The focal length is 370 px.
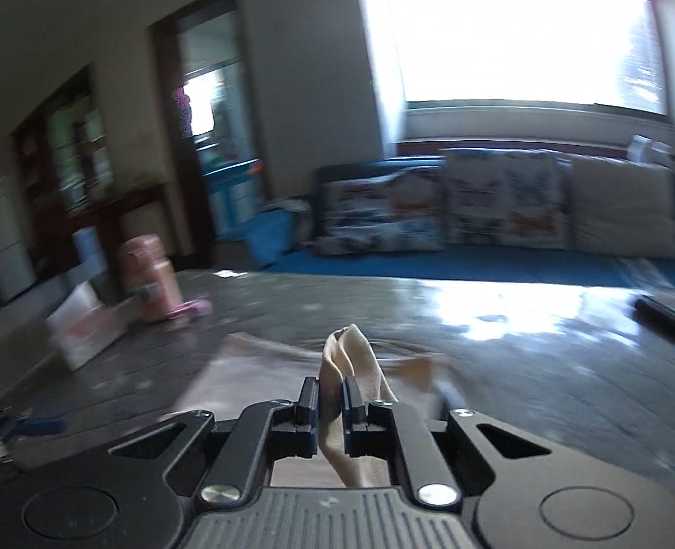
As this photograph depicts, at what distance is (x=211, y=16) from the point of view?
216.8cm

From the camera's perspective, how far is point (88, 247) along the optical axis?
362.2cm

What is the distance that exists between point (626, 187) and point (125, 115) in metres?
3.490

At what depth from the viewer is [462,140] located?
6.488 feet

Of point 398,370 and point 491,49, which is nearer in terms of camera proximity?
point 398,370

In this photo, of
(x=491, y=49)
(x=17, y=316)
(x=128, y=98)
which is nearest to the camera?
(x=491, y=49)

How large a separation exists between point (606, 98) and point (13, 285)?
598.7cm

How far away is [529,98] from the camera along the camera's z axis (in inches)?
85.16

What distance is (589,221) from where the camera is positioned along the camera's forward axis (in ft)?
4.754

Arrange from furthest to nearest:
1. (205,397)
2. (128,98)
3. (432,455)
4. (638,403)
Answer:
(128,98)
(205,397)
(638,403)
(432,455)

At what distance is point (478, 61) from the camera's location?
219.8 centimetres

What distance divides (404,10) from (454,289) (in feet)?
8.531

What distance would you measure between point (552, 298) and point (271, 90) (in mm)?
2094

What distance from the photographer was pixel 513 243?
5.198ft

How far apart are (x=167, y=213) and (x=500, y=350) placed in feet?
9.426

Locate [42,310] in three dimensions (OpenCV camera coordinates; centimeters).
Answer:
(-290.8, 29.9, 277.0)

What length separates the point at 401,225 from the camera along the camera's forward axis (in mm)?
1741

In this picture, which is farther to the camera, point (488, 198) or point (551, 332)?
point (488, 198)

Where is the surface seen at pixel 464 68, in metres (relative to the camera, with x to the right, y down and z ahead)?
(0.919, -1.500, 2.264)

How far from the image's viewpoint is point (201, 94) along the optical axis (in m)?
3.654

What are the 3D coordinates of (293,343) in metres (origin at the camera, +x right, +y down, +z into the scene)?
(-0.061, 0.096, 0.502)

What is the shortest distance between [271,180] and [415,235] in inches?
43.34
